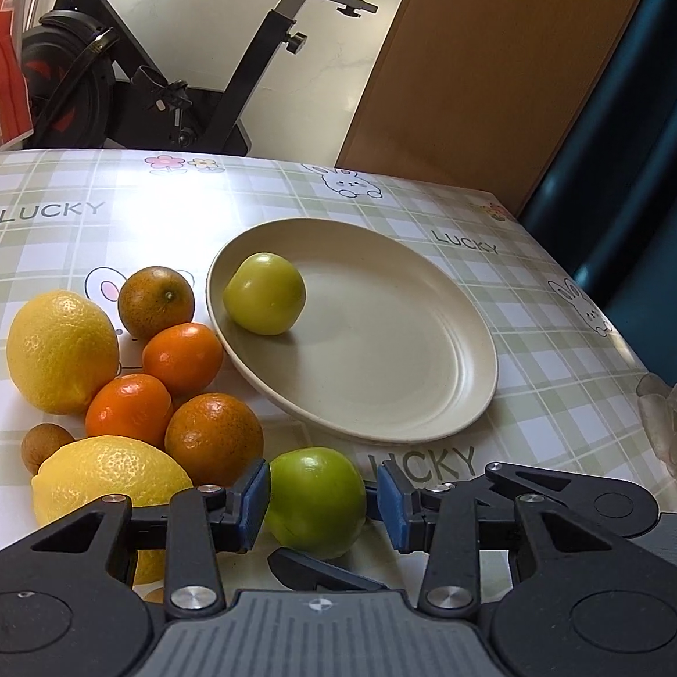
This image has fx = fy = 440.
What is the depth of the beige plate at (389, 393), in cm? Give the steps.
Actual span ≈ 18.6 cm
Edges: (218, 252), (483, 412)
Apparent span = √((483 - 218)² + (412 - 252)²) = 310 px
Distance from the camera = focal length × actual span / apparent span = 440 × 18.6 / 310 = 26.4 cm
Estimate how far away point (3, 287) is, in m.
0.219
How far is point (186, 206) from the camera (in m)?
0.329
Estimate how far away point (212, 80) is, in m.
1.051
